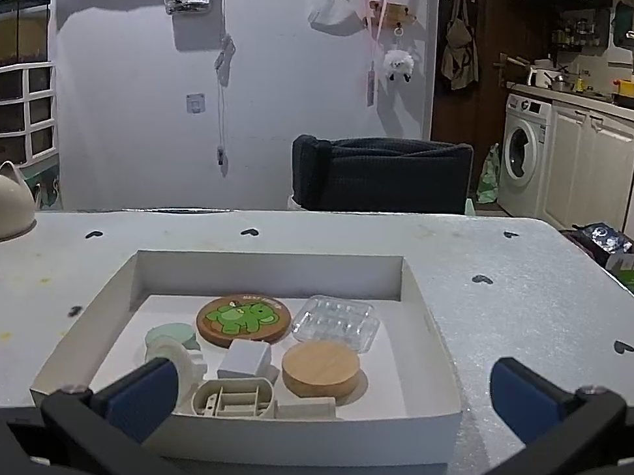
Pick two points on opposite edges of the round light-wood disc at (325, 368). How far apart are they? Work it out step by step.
True size ≈ 6.6 cm
Edges: (281, 366), (359, 371)
Apparent size = √((359 - 281)² + (371 - 366)²) = 78 px
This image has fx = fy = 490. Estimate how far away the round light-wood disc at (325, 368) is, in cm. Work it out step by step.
Depth = focal length · true size / apparent size = 490 · 6.6 / 78 = 41.5 cm
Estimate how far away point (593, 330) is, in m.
0.492
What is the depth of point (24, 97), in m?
1.087
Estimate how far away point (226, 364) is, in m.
0.389
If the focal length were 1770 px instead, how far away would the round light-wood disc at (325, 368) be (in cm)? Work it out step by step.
Depth = focal length · true size / apparent size = 1770 · 6.6 / 78 = 149.8 cm
